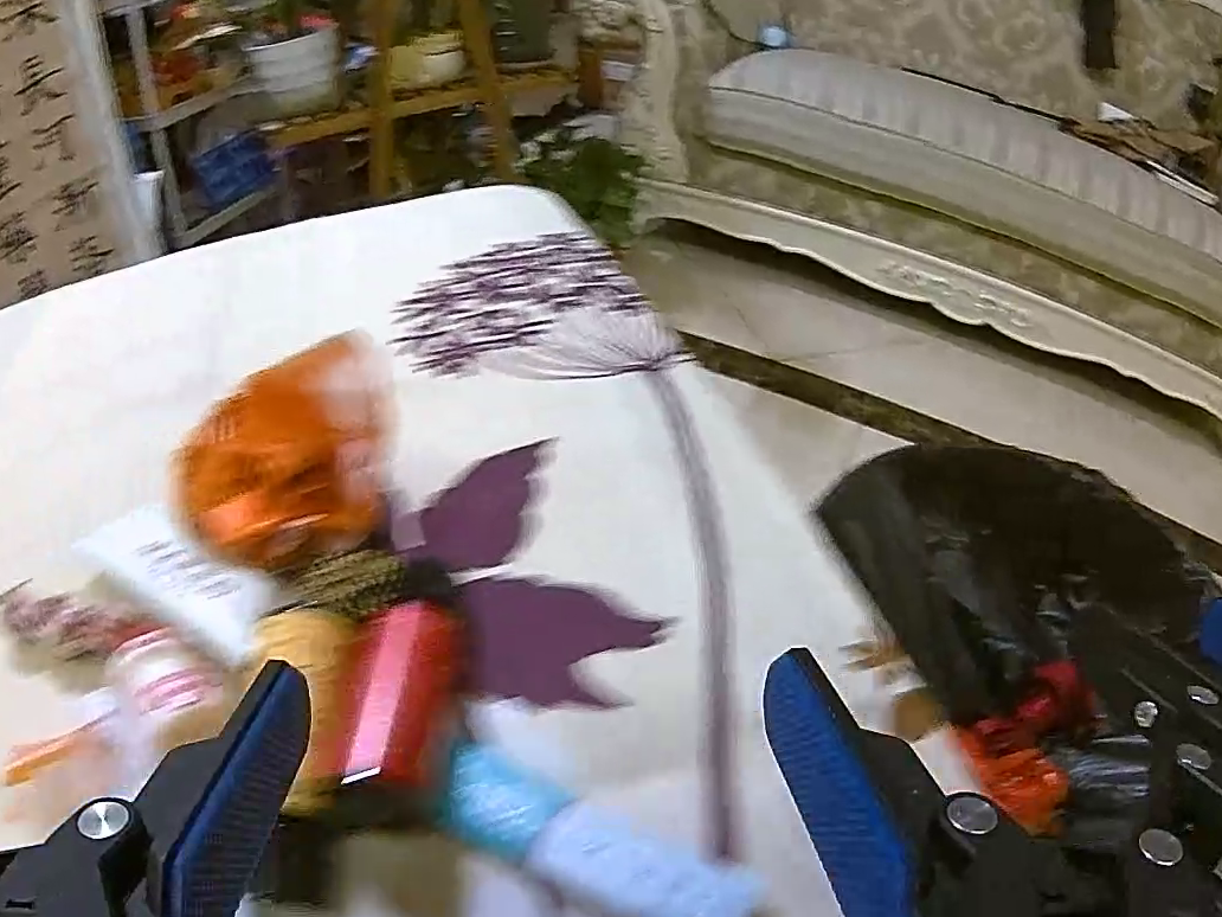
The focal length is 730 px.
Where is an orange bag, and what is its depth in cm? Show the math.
Pixel: (278, 475)
Edges: (260, 372), (322, 555)
Size in pixels = sqrt((322 - 260)**2 + (555 - 372)**2) = 193 px
Actual size ~ 5.0 cm
Distance = focal length * actual size / size in pixels = 730 * 5.0 / 193 = 18.9 cm
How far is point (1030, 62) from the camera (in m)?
1.29
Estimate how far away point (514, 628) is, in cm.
19.0
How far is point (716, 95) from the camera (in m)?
1.29
